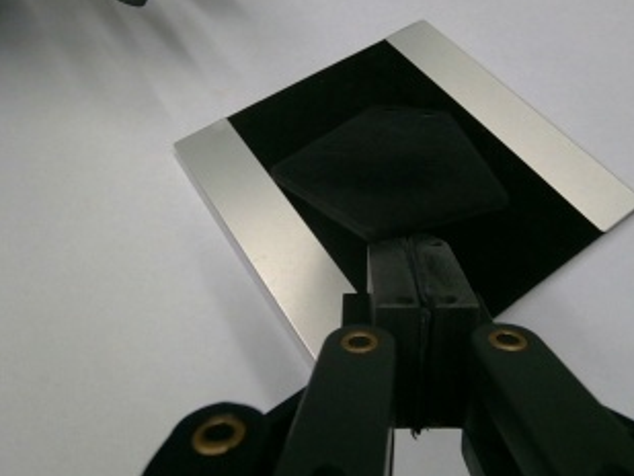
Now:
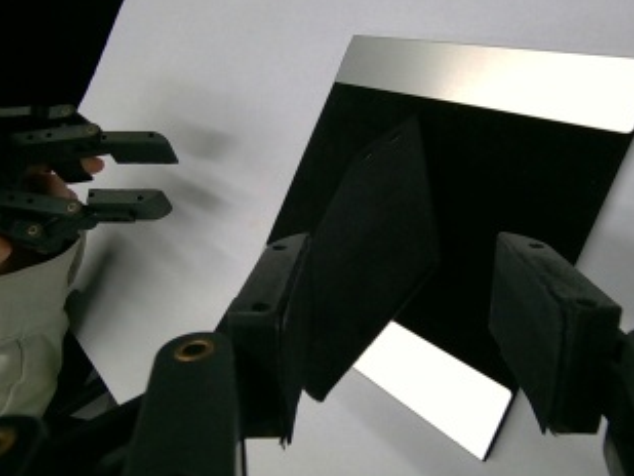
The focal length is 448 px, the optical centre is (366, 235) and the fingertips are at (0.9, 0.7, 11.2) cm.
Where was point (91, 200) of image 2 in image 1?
out of view
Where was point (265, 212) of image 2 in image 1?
[242, 91]
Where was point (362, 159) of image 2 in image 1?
[384, 110]
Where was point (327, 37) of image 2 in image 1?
[395, 3]
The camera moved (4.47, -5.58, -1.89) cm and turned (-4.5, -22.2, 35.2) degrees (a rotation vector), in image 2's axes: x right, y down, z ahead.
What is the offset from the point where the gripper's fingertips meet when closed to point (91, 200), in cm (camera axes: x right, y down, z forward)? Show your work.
In image 1: out of view, so can't triangulate
Depth by eye ≈ 24.7 cm
Right of the camera ≈ -15.3 cm
Down from the camera ≈ -2.0 cm
From the fingertips = (right, down, depth) − fingertips = (-15.3, -2.0, 24.7) − (0.9, 0.7, 11.2) = (-16.2, -2.7, 13.5) cm
Would the fingertips close on that exact spot? no
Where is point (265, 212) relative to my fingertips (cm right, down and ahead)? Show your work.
In image 1: (242, 91)
Lens distortion: small
Corrected for the turn = (242, 91) rotated by (4.5, 22.2, -35.2) degrees = (340, 108)
Disparity in y = 108 − 212 = -104 px
Pixels from centre = 108 − 235 = -127 px
Depth = (focal length × move down − pixels from centre × move ahead) ÷ disparity = (448 × (-5.58) − (-127) × (-1.89)) ÷ (-104) = (-2499.84 − 240.03) ÷ (-104) = -2739.87 ÷ (-104) = 26.3 cm
Right of the camera = (x − centre x) × depth ÷ focal length = (265 − 366) × 26.3 ÷ 448 = -5.9 cm
Down from the camera = (y − centre y) × depth ÷ focal length = (212 − 235) × 26.3 ÷ 448 = -1.4 cm
From the fingertips = (right, down, depth) − fingertips = (-5.9, -1.4, 26.3) − (0.9, 0.7, 11.2) = (-6.8, -2.1, 15.1) cm
Would the fingertips close on that exact spot? no
